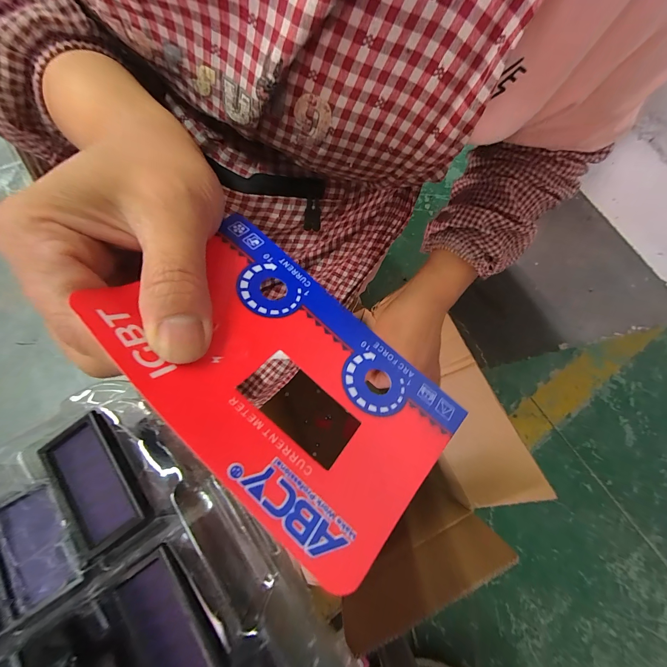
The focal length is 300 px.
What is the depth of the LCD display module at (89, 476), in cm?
10.8
